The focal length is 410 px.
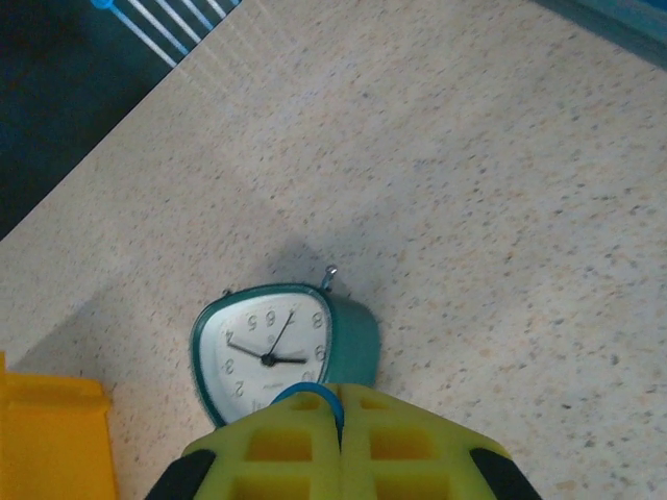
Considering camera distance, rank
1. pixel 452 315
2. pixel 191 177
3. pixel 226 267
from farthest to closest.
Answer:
1. pixel 191 177
2. pixel 226 267
3. pixel 452 315

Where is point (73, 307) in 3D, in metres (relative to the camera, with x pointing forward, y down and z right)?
(0.369, 0.049, -0.239)

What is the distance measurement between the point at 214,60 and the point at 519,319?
1.209 feet

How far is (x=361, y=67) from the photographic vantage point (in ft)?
0.994

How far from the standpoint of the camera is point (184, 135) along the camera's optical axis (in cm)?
38.0

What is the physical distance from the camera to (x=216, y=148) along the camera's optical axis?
1.150ft

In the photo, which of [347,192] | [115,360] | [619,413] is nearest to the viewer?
[619,413]

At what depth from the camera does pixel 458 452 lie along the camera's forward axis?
6.2 cm

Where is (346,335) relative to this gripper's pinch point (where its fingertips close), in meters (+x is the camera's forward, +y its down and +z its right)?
(0.089, 0.002, 0.004)

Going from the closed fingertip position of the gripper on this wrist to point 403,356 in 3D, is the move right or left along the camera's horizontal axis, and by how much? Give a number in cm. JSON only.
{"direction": "right", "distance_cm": 3.5}

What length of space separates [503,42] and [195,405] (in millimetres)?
305

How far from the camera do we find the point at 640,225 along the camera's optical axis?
7.27 inches

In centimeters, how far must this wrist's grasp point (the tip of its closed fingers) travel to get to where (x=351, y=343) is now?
9.3

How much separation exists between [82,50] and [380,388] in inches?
16.27

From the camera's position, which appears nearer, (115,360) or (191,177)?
(115,360)

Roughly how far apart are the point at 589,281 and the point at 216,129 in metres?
0.308

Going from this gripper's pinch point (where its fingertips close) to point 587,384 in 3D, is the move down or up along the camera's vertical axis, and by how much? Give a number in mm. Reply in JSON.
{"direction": "down", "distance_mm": 22}

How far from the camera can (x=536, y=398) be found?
0.593 feet

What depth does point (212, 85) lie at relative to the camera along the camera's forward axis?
388 mm

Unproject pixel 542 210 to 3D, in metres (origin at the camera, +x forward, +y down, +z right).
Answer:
(0.207, -0.022, 0.106)

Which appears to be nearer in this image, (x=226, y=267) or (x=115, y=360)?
(x=226, y=267)

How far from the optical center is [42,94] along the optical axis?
15.64 inches

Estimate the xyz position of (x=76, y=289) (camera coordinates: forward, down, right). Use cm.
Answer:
(37.6, 3.2, -24.1)

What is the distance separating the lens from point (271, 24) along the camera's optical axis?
377 millimetres

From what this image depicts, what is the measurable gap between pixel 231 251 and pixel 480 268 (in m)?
0.175

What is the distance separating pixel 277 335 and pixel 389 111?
169 mm
